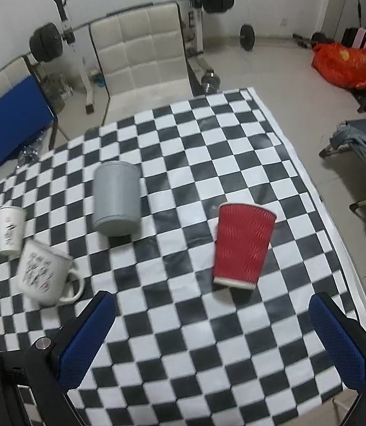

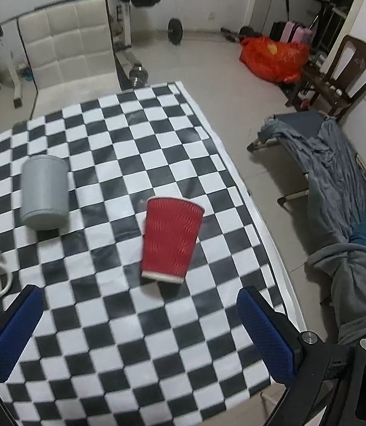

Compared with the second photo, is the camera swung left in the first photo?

yes

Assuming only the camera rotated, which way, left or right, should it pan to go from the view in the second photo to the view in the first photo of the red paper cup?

left

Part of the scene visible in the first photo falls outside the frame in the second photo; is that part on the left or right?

left

